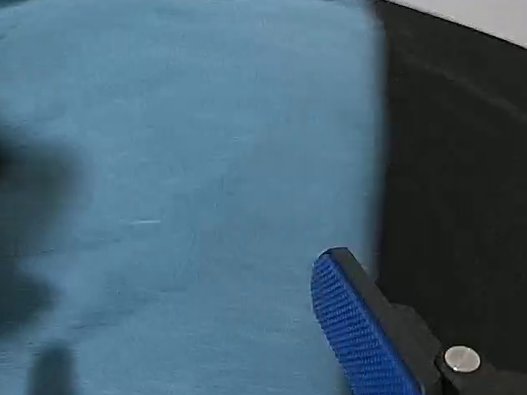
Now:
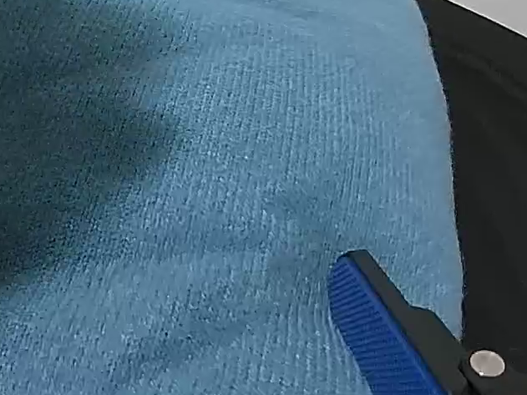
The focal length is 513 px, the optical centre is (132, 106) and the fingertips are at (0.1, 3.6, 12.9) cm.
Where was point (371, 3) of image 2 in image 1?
[321, 32]
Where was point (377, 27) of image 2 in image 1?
[323, 53]
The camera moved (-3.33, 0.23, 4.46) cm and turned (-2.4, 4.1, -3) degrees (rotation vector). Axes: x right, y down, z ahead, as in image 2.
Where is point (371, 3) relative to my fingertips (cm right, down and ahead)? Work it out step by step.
In image 1: (321, 32)
Lens distortion: too large to triangulate
Estimated depth ≈ 21.0 cm
Right of the camera ≈ 10.8 cm
Down from the camera ≈ -4.6 cm
From the fingertips = (right, down, depth) - fingertips = (10.8, -4.6, 21.0) - (0.1, 3.6, 12.9) = (10.7, -8.2, 8.1) cm
If I closed now, would that point be between the fingertips? no
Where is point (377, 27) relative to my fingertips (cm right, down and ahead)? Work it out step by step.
In image 1: (323, 53)
Lens distortion: too large to triangulate
Estimated depth ≈ 19.4 cm
Right of the camera ≈ 10.2 cm
Down from the camera ≈ -3.3 cm
From the fingertips = (right, down, depth) - fingertips = (10.2, -3.3, 19.4) - (0.1, 3.6, 12.9) = (10.1, -6.9, 6.5) cm
If I closed now, would that point be between the fingertips? no
